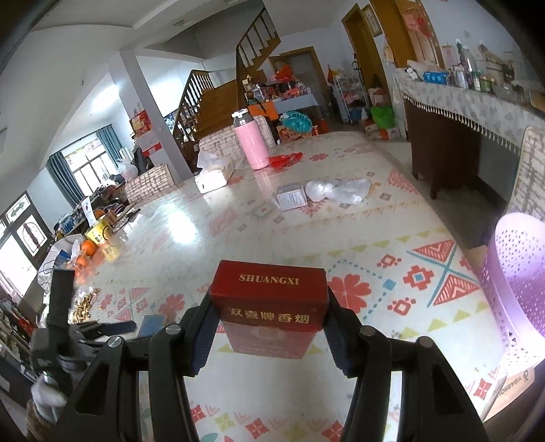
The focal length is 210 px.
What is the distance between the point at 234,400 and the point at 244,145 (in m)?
0.576

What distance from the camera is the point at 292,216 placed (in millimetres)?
351

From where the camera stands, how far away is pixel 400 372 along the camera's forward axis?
0.119 m

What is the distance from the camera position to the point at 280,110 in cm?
256.3

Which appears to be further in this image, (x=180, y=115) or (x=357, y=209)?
(x=180, y=115)

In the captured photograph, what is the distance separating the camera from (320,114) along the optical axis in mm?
2842

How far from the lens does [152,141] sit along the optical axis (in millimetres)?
2474

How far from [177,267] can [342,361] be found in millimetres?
350

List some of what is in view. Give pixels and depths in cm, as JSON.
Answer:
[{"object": "tissue pack", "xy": [215, 175], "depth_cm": 57.0}, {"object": "pink flask", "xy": [251, 142], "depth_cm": 54.1}, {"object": "red wrapper", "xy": [284, 159], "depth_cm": 54.0}, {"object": "blue box", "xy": [152, 325], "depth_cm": 23.7}, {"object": "red cigarette box", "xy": [271, 301], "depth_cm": 9.2}, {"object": "small white box", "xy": [290, 198], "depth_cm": 35.2}]

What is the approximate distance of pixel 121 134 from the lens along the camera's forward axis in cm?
512.3

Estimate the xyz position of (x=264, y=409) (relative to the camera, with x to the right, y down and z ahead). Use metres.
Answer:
(-0.004, 0.155, 0.136)

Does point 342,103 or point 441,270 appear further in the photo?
point 342,103

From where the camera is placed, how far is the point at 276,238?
12.60 inches

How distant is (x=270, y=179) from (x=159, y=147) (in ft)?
9.237

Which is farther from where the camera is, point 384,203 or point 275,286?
point 384,203

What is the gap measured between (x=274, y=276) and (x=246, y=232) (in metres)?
0.265

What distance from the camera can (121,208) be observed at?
3109mm

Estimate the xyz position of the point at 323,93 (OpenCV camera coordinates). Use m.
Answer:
(1.224, -3.181, 3.816)
